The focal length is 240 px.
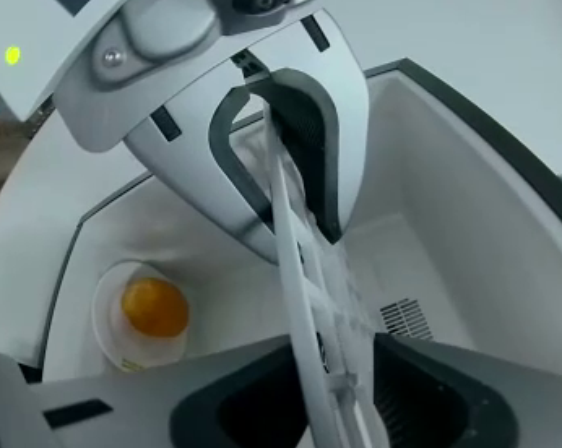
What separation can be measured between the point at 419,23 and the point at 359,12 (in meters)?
0.204

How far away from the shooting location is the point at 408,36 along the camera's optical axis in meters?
0.598

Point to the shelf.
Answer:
(299, 263)

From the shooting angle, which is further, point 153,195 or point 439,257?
point 153,195

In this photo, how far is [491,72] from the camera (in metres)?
0.509

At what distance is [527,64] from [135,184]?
3.571 feet

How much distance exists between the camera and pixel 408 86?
17.2 centimetres

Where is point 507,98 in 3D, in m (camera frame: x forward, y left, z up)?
(0.493, -0.672, 0.402)

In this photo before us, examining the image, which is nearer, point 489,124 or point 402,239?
point 489,124

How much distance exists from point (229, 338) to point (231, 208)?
309 millimetres

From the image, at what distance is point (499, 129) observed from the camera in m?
0.107

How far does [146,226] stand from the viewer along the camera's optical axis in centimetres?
31.2

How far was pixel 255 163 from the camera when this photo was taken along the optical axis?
0.832ft

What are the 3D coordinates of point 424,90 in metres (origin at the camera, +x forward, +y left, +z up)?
(0.160, -0.111, 0.111)

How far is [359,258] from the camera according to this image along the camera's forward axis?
0.328 metres

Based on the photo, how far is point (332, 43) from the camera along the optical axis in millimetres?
87

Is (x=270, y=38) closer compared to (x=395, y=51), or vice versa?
(x=270, y=38)

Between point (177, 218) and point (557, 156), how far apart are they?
934mm
